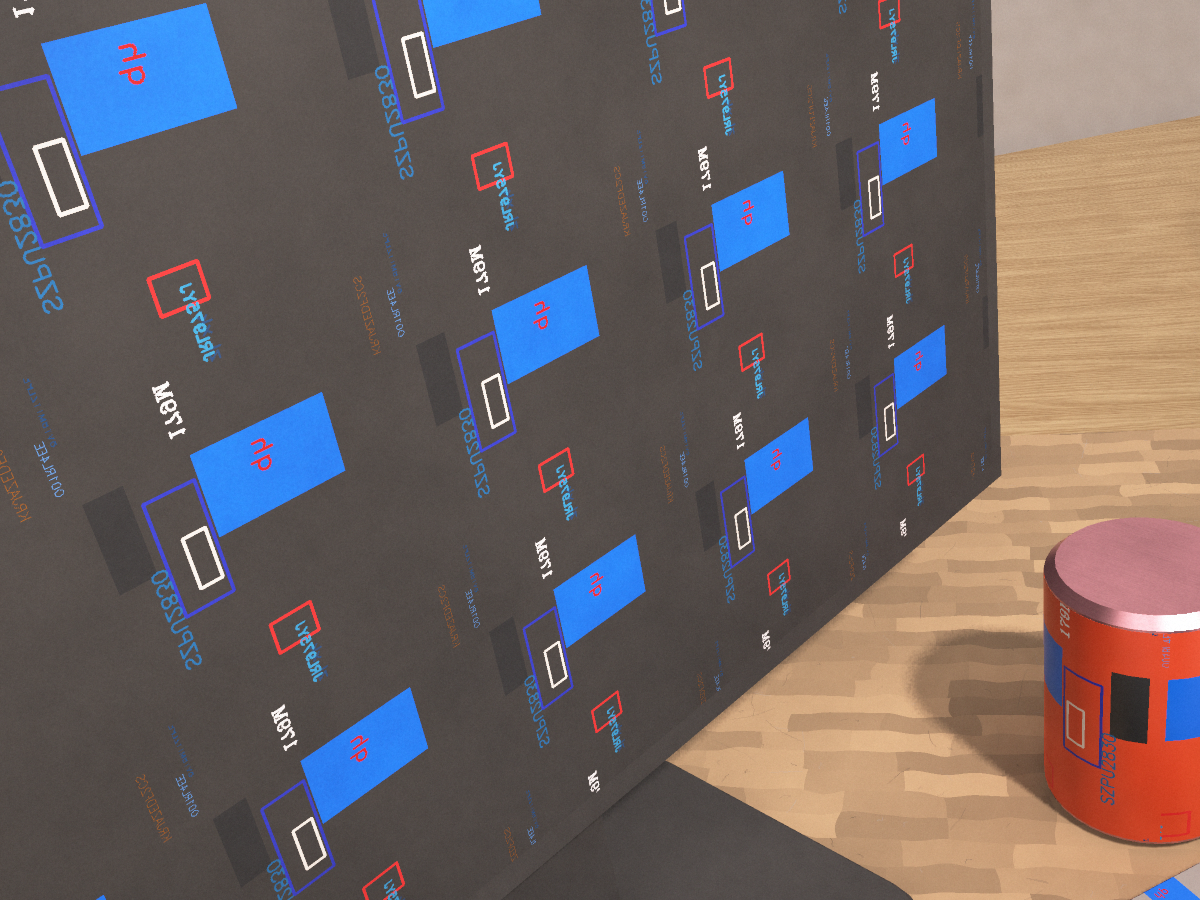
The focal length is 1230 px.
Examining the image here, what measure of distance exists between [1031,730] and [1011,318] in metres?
2.093

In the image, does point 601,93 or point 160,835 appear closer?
point 160,835

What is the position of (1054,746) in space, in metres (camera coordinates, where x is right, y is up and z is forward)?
(0.183, -0.119, 0.495)

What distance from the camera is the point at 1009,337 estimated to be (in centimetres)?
242.4

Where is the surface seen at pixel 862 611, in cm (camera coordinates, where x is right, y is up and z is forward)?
(13.9, -8.5, 64.8)

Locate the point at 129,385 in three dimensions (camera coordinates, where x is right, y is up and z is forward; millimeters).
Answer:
(-106, 14, 276)

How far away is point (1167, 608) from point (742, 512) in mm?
154

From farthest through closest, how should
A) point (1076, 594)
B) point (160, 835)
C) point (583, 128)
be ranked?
point (1076, 594) > point (583, 128) > point (160, 835)

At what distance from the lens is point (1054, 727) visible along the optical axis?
490mm

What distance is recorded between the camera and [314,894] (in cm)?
34.7

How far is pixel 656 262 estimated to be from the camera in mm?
386

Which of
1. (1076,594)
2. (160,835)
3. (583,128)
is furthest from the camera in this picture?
(1076,594)

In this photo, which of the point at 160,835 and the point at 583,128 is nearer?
the point at 160,835

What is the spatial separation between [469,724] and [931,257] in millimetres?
268

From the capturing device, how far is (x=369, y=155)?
306mm

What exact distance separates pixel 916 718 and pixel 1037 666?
0.224 feet

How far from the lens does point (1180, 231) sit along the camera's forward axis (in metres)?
2.765

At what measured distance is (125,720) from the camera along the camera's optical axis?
294 mm

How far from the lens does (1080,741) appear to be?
18.72 inches

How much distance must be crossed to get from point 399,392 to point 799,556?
208 mm

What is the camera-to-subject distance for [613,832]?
0.523 meters

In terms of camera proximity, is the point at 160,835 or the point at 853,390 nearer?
the point at 160,835

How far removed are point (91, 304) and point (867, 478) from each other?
32.4 centimetres
